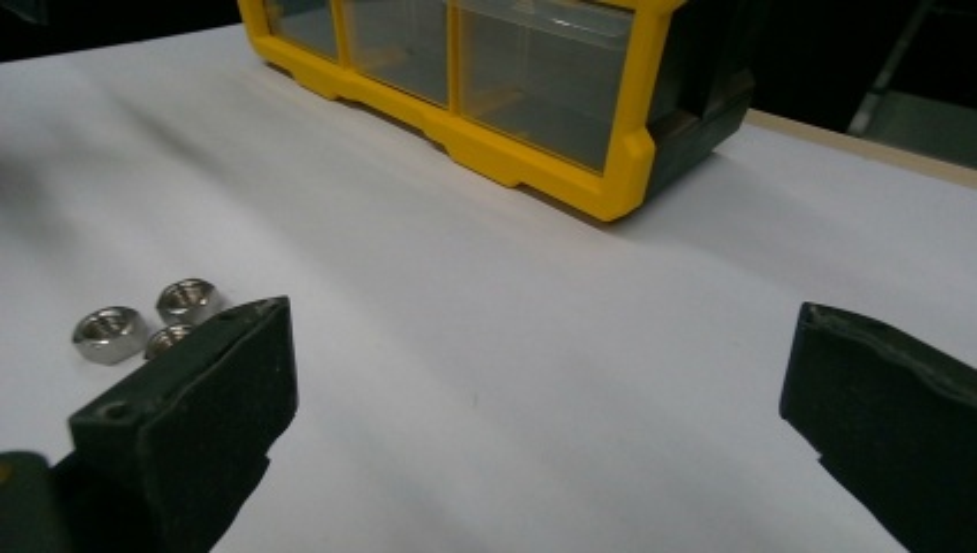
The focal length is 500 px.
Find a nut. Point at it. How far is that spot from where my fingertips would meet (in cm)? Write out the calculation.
Where the fingertips would meet: pixel (527, 305), depth ≈ 11.2 cm
Nut: pixel (109, 330), depth ≈ 19.9 cm
Ahead = object depth − fingertip depth = 19.9 − 11.2 = 8.7 cm
Right of the fingertips ≈ -16.1 cm
Down from the fingertips ≈ 1.5 cm
Total distance = √(ahead² + right² + down²) = √(8.7² + (-16.1)² + 1.5²) = 18.4 cm
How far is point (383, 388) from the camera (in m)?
0.192
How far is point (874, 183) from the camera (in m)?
0.316
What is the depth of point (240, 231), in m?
0.266
